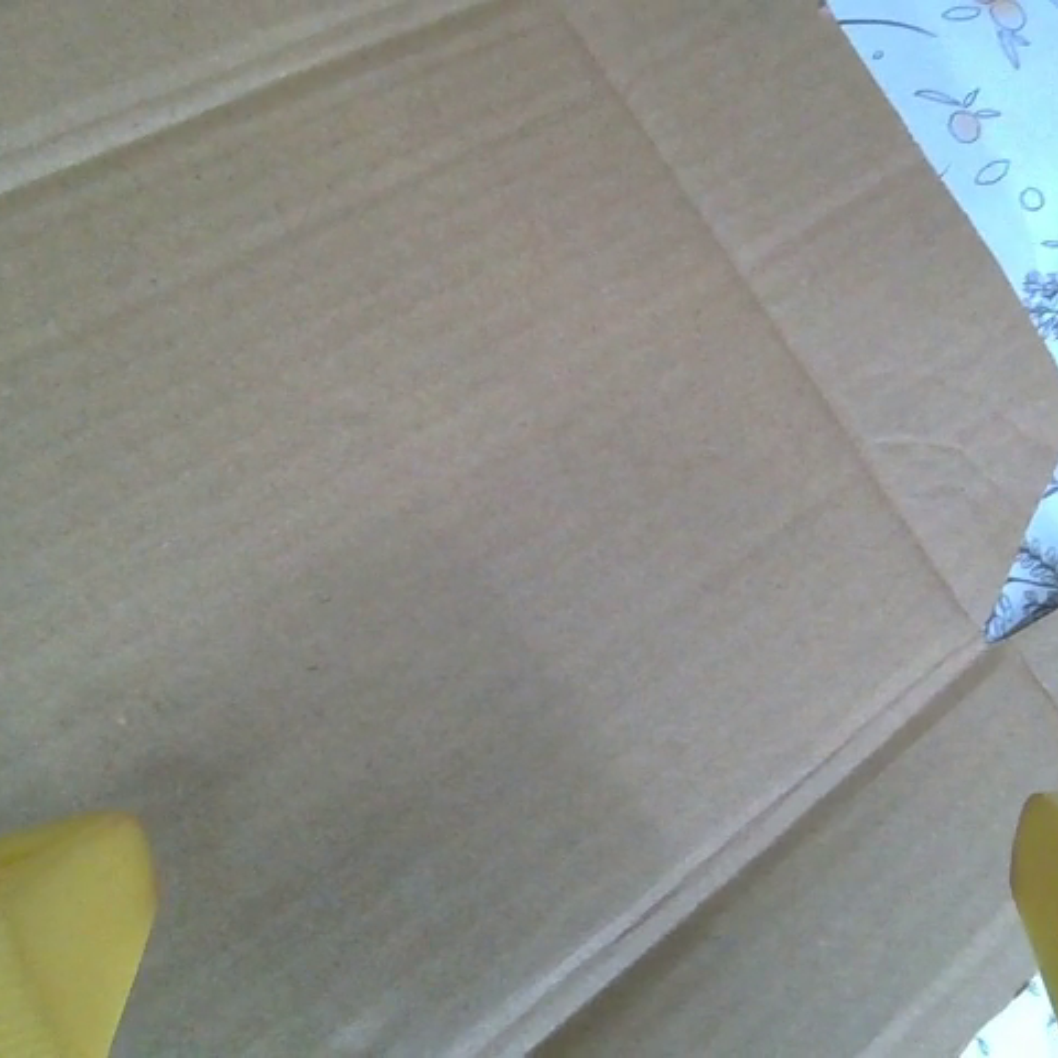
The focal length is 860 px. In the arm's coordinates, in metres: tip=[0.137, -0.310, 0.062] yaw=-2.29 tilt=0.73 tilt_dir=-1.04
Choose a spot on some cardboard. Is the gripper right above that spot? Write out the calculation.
Cardboard: at (452, 461)
Spot straight below the gripper: (494, 808)
Gap right in the picture ≈ -0.008 m
Gap up in the picture ≈ 0.058 m
Picture right, in the arm's axes = (cos(yaw), sin(yaw)) = (cos(-2.29), sin(-2.29)) = (-0.659, -0.752)
Picture up, in the arm's axes = (-sin(yaw), cos(yaw)) = (0.752, -0.659)
Move = gap right * picture right + gap up * picture up = -0.008 * (-0.659, -0.752) + 0.058 * (0.752, -0.659) = (0.049, -0.032) m
New position = tip + move = (0.137, -0.310) + (0.049, -0.032) = (0.186, -0.342) m
Distance to move = sqrt(0.049^2 + (-0.032)^2) = 0.059 m
Lined up (within 0.02 m)? 0.059 >= 0.02, so no
